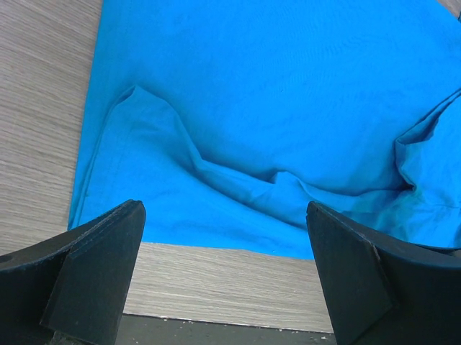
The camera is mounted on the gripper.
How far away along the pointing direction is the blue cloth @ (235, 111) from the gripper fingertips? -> I'd say 13.4 centimeters.
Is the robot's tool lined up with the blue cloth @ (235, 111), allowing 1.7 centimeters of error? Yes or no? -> No
